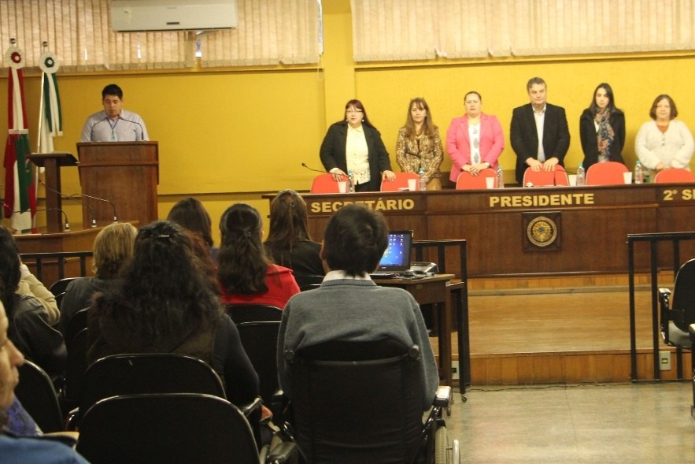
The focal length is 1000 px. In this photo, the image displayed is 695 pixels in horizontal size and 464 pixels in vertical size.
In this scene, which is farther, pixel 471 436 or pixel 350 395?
pixel 471 436

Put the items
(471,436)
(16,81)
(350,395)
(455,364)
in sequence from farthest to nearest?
(16,81) > (455,364) > (471,436) > (350,395)

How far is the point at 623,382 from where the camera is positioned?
5.82m

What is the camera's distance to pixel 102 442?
7.44 feet

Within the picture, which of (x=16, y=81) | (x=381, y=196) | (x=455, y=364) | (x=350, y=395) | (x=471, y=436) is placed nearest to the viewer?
(x=350, y=395)

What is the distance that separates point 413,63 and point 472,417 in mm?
6634

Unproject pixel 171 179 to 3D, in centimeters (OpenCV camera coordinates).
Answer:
(-201, -60, 1166)

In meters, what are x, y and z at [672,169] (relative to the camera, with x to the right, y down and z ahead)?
(3.05, -0.58, 9.22)

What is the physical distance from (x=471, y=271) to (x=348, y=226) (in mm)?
6132

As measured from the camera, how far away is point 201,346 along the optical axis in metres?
2.78

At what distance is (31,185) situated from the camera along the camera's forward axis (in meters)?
10.7

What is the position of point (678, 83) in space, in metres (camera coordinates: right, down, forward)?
(3.69, -1.65, 10.93)

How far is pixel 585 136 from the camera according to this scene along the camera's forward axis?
1036 centimetres

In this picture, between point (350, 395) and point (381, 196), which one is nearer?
point (350, 395)

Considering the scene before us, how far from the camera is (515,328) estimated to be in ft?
22.3

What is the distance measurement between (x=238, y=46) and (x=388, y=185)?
2930mm

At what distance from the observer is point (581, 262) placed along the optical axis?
28.8ft

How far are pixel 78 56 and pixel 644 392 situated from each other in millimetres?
8036

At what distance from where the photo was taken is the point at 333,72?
11.3m

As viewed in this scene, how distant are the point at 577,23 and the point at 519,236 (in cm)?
333

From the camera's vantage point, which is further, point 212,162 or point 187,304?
point 212,162

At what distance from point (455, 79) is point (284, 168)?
219 cm

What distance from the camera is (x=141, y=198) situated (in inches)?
355
